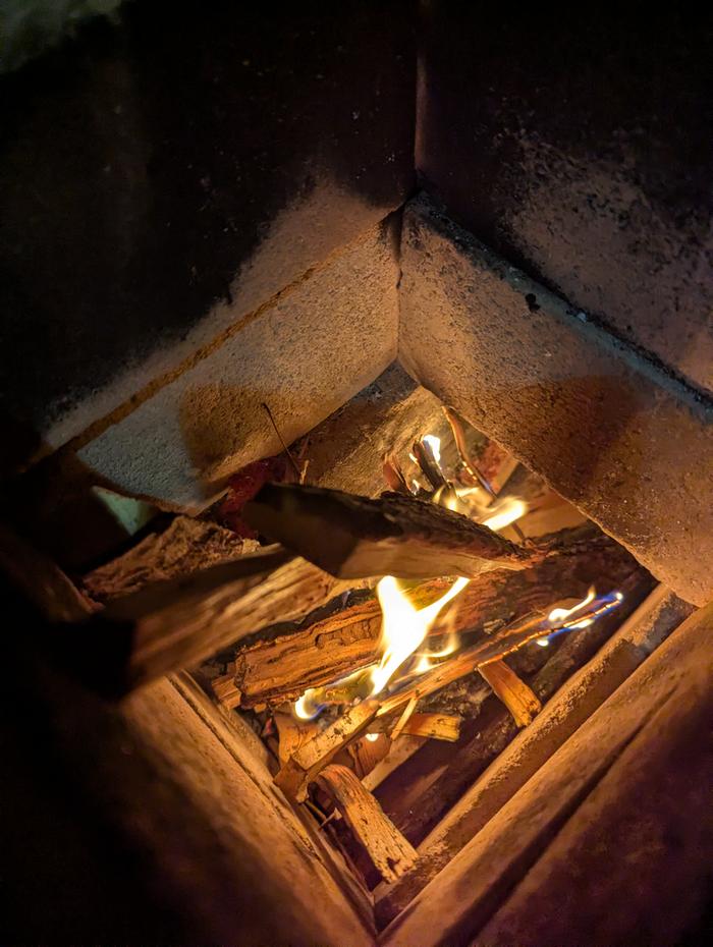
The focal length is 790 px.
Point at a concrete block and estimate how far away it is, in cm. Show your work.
Location: (253, 373)
Endpoints: (121, 489), (396, 275)
Apparent size = sqrt((396 - 121)^2 + (489 - 275)^2) = 348 px
Physical size: about 21.5 cm
Distance from the camera = focal length * physical size / apparent size = 790 * 21.5 / 348 = 48.8 cm
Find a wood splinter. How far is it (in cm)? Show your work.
Location: (368, 822)
Endpoints: (327, 767), (404, 873)
Apparent size = sqrt((404 - 327)^2 + (873 - 767)^2) = 131 px
Physical size: about 9.9 cm
Distance from the camera = focal length * physical size / apparent size = 790 * 9.9 / 131 = 59.7 cm
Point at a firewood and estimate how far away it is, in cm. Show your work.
Location: (476, 607)
Endpoints: (237, 677), (625, 552)
Apparent size = sqrt((625 - 237)^2 + (677 - 552)^2) = 408 px
Physical size: about 32.9 cm
Distance from the camera = focal length * physical size / apparent size = 790 * 32.9 / 408 = 63.7 cm
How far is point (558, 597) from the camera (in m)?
0.64
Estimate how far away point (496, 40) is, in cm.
36.7
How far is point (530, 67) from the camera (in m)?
0.36
